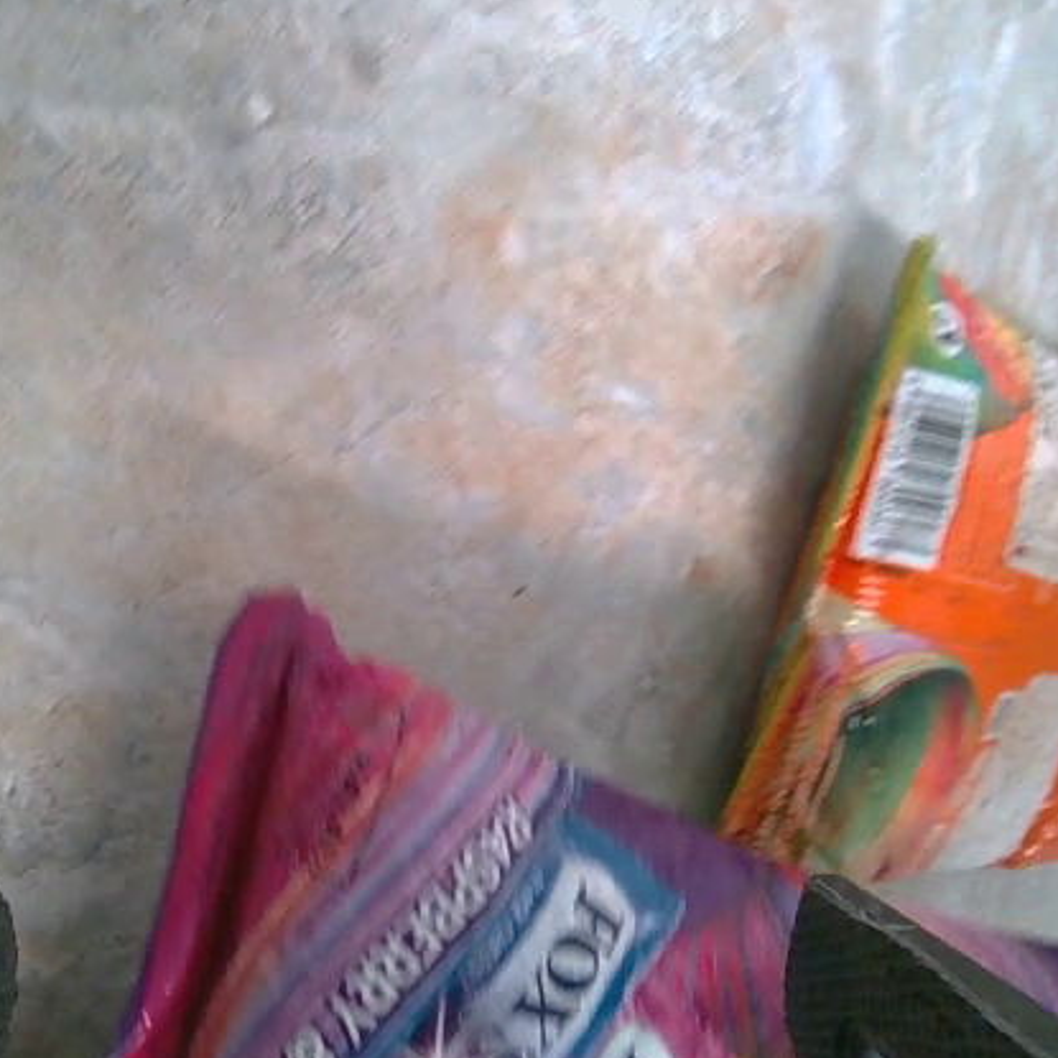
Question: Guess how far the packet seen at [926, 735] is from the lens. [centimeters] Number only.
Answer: 20.6

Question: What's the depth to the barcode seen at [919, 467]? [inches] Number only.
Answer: 7.4

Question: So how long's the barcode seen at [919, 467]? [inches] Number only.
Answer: 1.4

